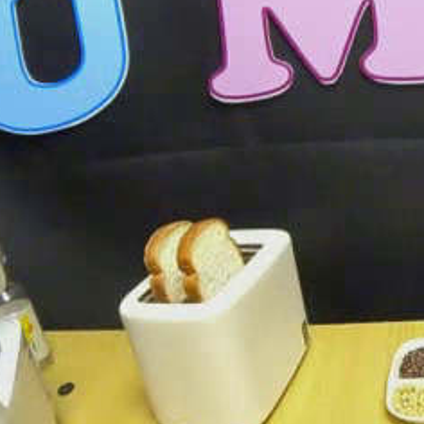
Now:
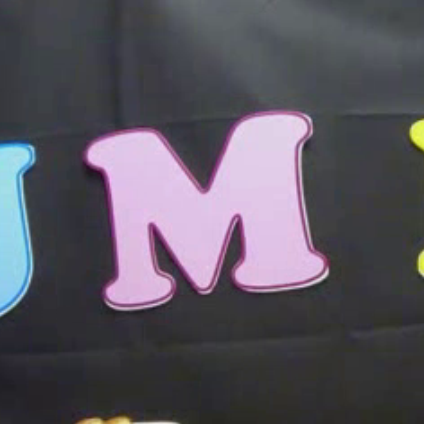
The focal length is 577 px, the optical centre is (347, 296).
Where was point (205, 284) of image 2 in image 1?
[329, 73]
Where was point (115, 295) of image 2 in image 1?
[223, 86]
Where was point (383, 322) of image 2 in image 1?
out of view
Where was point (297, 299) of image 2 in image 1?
out of view
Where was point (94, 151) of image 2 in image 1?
out of view
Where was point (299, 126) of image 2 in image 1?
out of view
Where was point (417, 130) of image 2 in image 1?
out of view
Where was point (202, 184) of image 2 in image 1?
out of view
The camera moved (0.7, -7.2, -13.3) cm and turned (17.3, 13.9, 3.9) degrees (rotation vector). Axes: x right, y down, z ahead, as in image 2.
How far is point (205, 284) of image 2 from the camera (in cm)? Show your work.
Match in image 1: (329, 73)
Lens distortion: too large to triangulate
Depth by eye ~ 87.2 cm
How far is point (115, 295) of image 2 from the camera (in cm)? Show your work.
Match in image 1: (223, 86)
Lens distortion: too large to triangulate
Depth by eye ~ 83.8 cm
